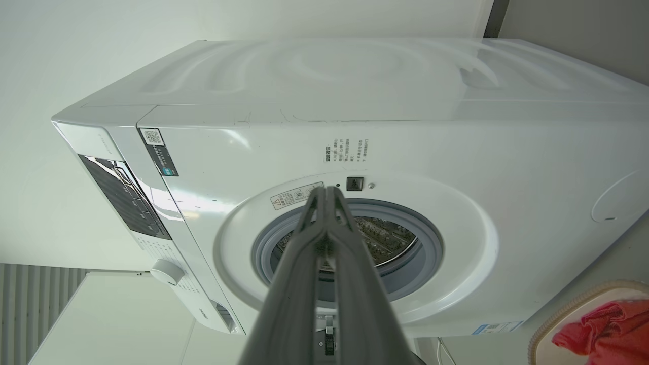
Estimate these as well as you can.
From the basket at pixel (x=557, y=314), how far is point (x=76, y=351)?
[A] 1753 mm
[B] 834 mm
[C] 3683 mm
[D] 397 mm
[A] 1753 mm
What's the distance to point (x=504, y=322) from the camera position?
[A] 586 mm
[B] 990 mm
[A] 586 mm
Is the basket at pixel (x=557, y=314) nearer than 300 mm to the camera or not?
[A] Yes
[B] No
[B] No
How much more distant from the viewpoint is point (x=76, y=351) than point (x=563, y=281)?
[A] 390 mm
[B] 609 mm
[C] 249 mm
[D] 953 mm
[B] 609 mm
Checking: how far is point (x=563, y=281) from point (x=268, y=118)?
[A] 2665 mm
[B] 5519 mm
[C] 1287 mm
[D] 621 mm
[D] 621 mm
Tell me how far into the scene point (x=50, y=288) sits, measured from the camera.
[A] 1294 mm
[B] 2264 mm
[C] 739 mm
[A] 1294 mm
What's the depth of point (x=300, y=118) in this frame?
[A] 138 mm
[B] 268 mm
[B] 268 mm
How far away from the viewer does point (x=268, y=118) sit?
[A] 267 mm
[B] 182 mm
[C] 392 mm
[A] 267 mm
